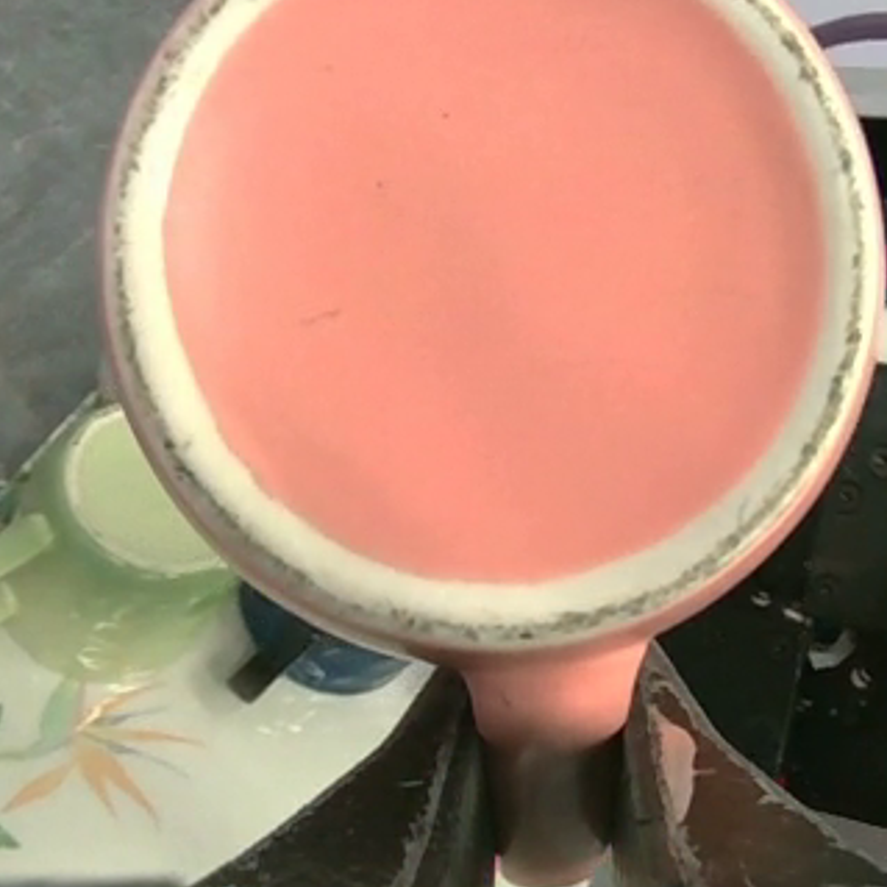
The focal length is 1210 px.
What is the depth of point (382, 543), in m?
0.090
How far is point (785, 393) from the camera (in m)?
0.089
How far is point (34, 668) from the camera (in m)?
0.469
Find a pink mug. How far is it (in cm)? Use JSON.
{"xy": [496, 246], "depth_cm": 8.8}
